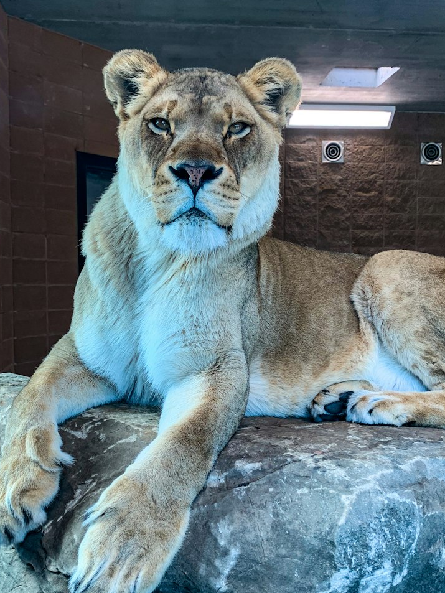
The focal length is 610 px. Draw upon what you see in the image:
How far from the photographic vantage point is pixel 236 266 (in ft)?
7.54

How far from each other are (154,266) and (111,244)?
0.69 feet

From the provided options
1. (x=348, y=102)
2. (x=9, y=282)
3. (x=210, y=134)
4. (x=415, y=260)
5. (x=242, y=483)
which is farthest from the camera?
(x=348, y=102)

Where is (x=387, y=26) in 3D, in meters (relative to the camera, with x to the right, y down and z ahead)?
(1.56, -2.55, 5.87)

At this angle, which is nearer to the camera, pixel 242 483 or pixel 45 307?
pixel 242 483

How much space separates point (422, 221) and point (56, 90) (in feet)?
17.5

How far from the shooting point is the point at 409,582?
1.64 metres

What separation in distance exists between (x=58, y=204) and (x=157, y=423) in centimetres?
469

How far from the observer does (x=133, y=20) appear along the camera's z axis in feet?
18.6

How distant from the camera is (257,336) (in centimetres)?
256

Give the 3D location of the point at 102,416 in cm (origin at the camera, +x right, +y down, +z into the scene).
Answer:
(-43, 43, 216)

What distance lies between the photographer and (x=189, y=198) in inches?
74.0

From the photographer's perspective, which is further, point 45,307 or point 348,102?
point 348,102

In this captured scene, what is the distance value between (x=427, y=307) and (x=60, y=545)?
174cm

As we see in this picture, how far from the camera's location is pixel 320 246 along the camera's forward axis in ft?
28.4

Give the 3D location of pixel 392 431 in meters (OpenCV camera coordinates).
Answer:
(0.59, 0.47, 2.14)

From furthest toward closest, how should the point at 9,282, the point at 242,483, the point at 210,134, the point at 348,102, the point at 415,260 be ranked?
the point at 348,102 > the point at 9,282 > the point at 415,260 > the point at 210,134 > the point at 242,483

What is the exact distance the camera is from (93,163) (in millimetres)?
6593

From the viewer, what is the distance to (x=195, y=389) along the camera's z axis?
2024mm

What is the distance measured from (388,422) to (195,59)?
5.47 metres

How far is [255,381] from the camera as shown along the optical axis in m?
2.54

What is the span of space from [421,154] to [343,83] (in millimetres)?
1934

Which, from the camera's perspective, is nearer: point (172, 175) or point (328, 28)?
point (172, 175)
